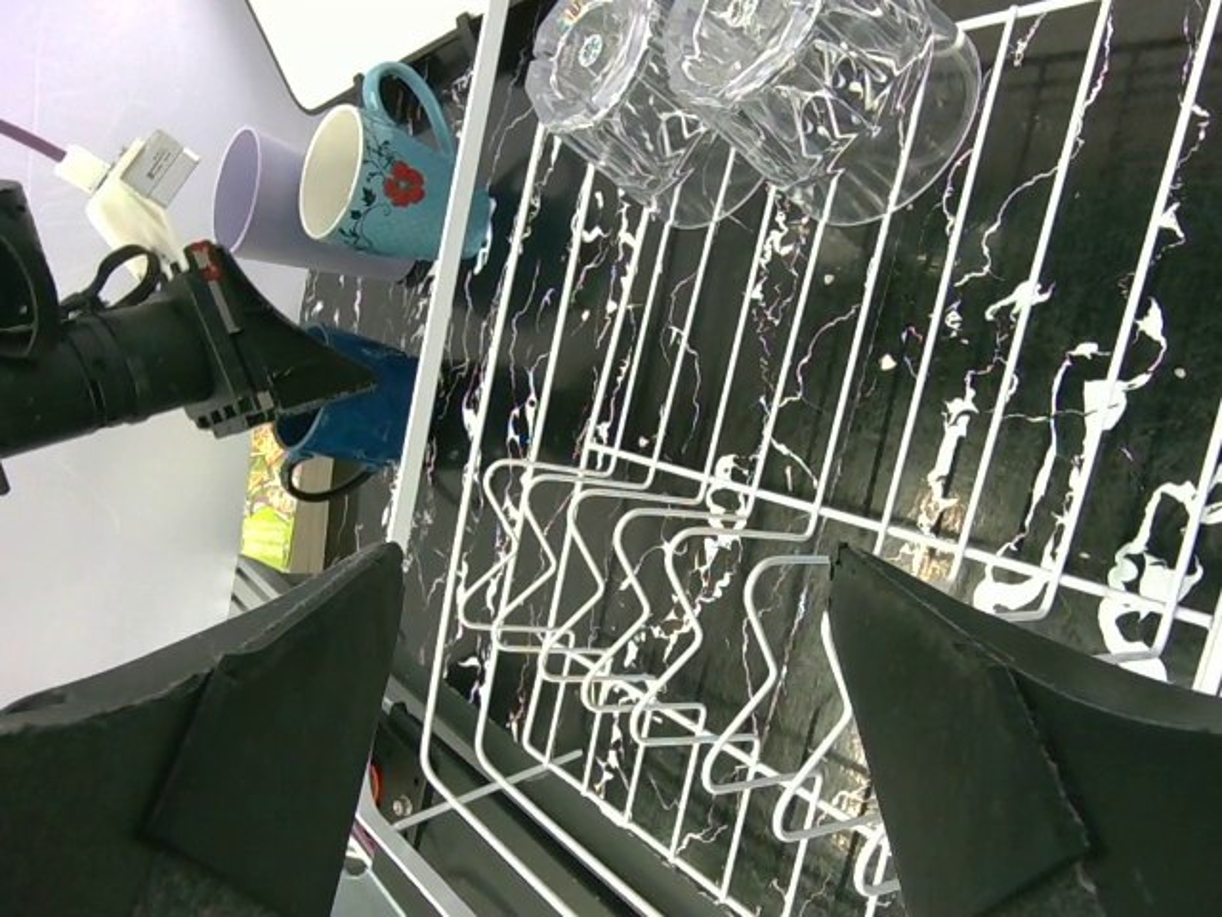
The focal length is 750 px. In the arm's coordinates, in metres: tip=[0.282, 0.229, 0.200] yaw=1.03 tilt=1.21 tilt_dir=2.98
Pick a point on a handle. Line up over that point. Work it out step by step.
Handle: at (392, 67)
Going straight down, the gripper lands at: (961, 579)
Error right in the picture ≈ -0.284 m
Error up in the picture ≈ 0.325 m
Picture right, in the arm's axes = (cos(yaw), sin(yaw)) = (cos(1.03), sin(1.03)) = (0.515, 0.857)
Picture up, in the arm's axes = (-sin(yaw), cos(yaw)) = (-0.857, 0.515)
Move = error right * picture right + error up * picture up = -0.284 * (0.515, 0.857) + 0.325 * (-0.857, 0.515) = (-0.425, -0.076) m
Goal = tip + move = (0.282, 0.229) + (-0.425, -0.076) = (-0.143, 0.153) m
Distance to move = sqrt((-0.425)^2 + (-0.076)^2) = 0.432 m
Lined up before moving (within 0.02 m)? 0.432 >= 0.02, so no
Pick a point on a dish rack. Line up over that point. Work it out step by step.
Dish rack: at (739, 530)
Going straight down, the gripper lands at: (961, 579)
Error right in the picture ≈ -0.096 m
Error up in the picture ≈ 0.025 m
Picture right, in the arm's axes = (cos(yaw), sin(yaw)) = (cos(1.03), sin(1.03)) = (0.515, 0.857)
Picture up, in the arm's axes = (-sin(yaw), cos(yaw)) = (-0.857, 0.515)
Move = error right * picture right + error up * picture up = -0.096 * (0.515, 0.857) + 0.025 * (-0.857, 0.515) = (-0.071, -0.069) m
Goal = tip + move = (0.282, 0.229) + (-0.071, -0.069) = (0.211, 0.160) m
Distance to move = sqrt((-0.071)^2 + (-0.069)^2) = 0.099 m
Lined up before moving (within 0.02 m)? 0.099 >= 0.02, so no
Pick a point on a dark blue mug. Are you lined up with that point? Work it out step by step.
Dark blue mug: at (358, 428)
Going straight down, the gripper lands at: (961, 579)
Error right in the picture ≈ -0.354 m
Error up in the picture ≈ 0.108 m
Picture right, in the arm's axes = (cos(yaw), sin(yaw)) = (cos(1.03), sin(1.03)) = (0.515, 0.857)
Picture up, in the arm's axes = (-sin(yaw), cos(yaw)) = (-0.857, 0.515)
Move = error right * picture right + error up * picture up = -0.354 * (0.515, 0.857) + 0.108 * (-0.857, 0.515) = (-0.275, -0.248) m
Goal = tip + move = (0.282, 0.229) + (-0.275, -0.248) = (0.007, -0.019) m
Distance to move = sqrt((-0.275)^2 + (-0.248)^2) = 0.370 m
Lined up (within 0.02 m)? 0.370 >= 0.02, so no
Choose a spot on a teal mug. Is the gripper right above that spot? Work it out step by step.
Teal mug: at (375, 186)
Going straight down, the gripper lands at: (961, 579)
Error right in the picture ≈ -0.273 m
Error up in the picture ≈ 0.233 m
Picture right, in the arm's axes = (cos(yaw), sin(yaw)) = (cos(1.03), sin(1.03)) = (0.515, 0.857)
Picture up, in the arm's axes = (-sin(yaw), cos(yaw)) = (-0.857, 0.515)
Move = error right * picture right + error up * picture up = -0.273 * (0.515, 0.857) + 0.233 * (-0.857, 0.515) = (-0.340, -0.114) m
Goal = tip + move = (0.282, 0.229) + (-0.340, -0.114) = (-0.058, 0.115) m
Distance to move = sqrt((-0.340)^2 + (-0.114)^2) = 0.359 m
Lined up (within 0.02 m)? 0.359 >= 0.02, so no
